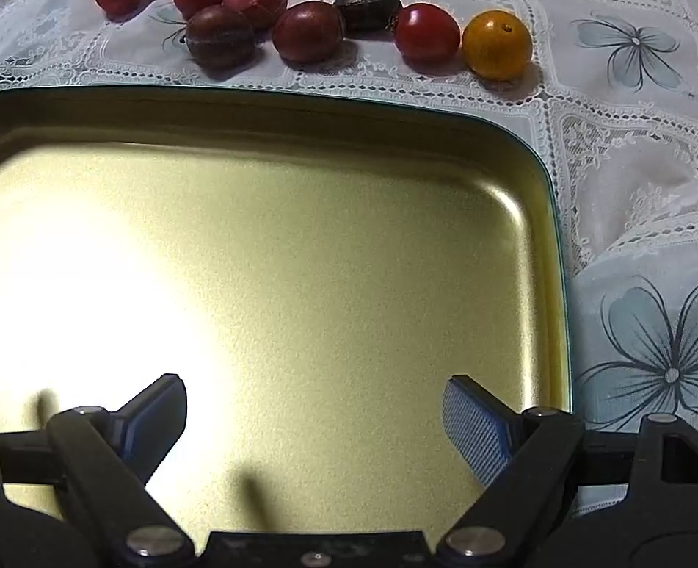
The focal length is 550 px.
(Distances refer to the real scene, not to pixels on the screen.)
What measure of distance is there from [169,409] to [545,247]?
0.159 metres

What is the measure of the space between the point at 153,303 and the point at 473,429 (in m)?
0.156

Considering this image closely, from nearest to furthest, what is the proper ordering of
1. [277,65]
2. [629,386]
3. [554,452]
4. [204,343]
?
[554,452], [629,386], [204,343], [277,65]

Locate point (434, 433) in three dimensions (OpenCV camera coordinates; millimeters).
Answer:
(32, 55, 196)

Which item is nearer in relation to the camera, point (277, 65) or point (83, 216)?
point (83, 216)

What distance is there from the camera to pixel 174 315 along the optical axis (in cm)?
21.8

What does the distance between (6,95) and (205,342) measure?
180 mm

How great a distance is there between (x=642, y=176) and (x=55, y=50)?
1.151 ft

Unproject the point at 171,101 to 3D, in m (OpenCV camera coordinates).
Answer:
(-0.085, -0.088, 0.244)

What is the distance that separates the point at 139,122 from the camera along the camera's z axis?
0.257 metres

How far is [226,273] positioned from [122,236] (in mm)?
55

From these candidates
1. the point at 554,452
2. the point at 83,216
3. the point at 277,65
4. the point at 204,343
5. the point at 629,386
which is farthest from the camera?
the point at 277,65

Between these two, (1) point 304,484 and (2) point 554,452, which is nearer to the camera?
(2) point 554,452

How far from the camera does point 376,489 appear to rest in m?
0.187

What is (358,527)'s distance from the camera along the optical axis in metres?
0.180

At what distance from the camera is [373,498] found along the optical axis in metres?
0.185

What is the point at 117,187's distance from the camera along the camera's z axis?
249 mm

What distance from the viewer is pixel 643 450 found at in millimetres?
76

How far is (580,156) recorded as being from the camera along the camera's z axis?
0.827ft

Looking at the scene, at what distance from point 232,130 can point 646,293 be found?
0.199 meters

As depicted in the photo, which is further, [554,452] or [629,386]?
[629,386]

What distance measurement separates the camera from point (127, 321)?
21.7cm

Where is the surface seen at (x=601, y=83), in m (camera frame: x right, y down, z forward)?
(0.143, -0.110, 0.269)
